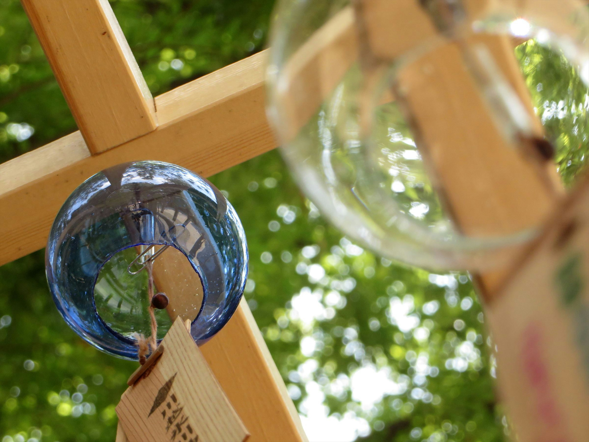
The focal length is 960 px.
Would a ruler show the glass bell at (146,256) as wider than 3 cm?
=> Yes.
